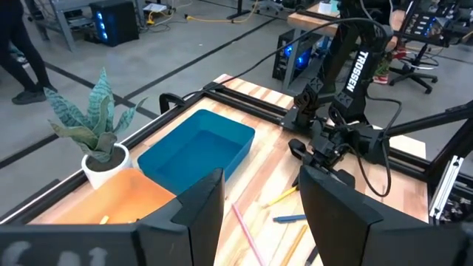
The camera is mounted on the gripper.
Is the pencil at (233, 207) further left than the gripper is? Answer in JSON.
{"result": true}
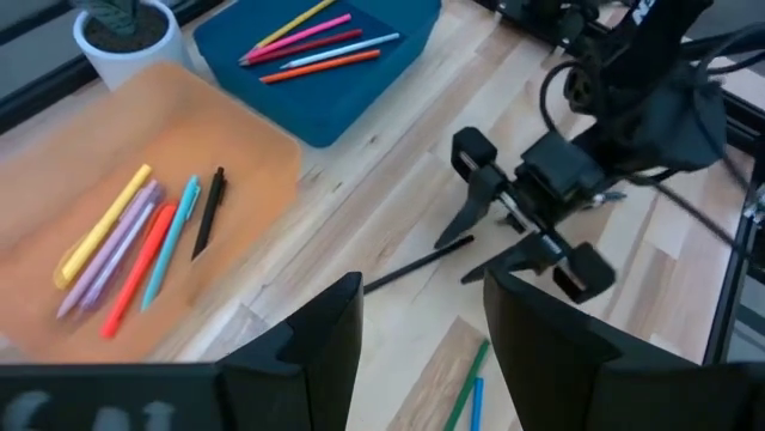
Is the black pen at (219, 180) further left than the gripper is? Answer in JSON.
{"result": true}
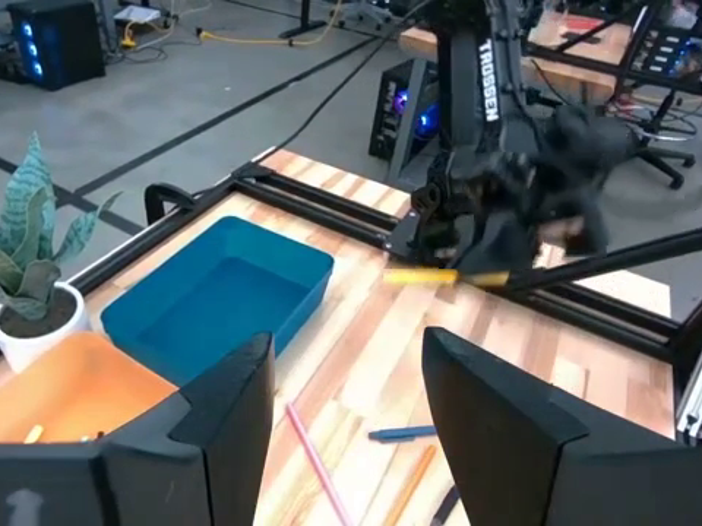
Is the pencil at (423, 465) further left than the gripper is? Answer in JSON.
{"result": false}
